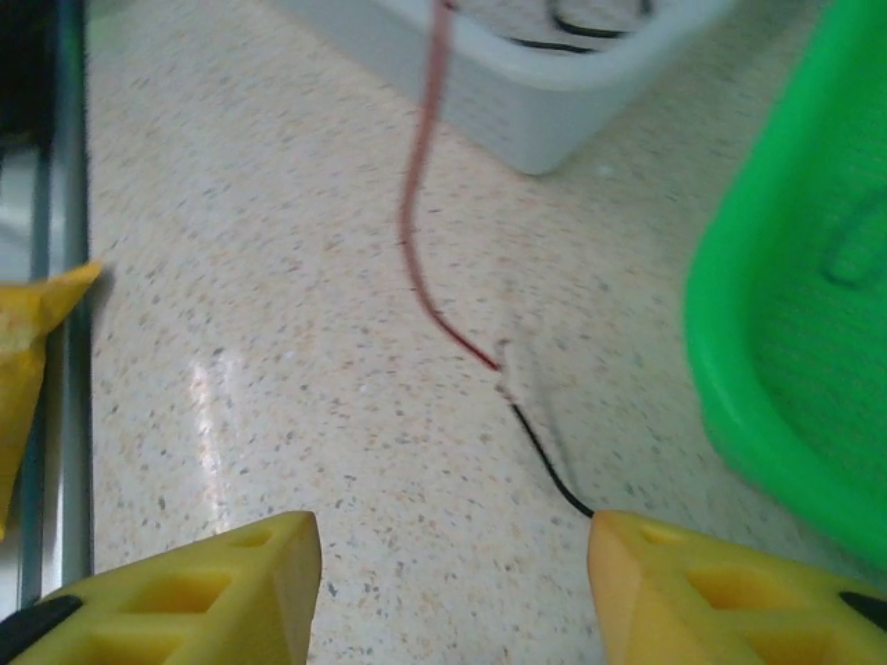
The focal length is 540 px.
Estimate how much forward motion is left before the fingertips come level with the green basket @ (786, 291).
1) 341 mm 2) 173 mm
2
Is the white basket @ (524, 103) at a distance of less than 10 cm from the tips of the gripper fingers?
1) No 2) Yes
1
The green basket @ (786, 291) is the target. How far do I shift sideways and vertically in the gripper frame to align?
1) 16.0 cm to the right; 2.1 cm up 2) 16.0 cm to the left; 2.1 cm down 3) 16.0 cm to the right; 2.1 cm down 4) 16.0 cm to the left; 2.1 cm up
3
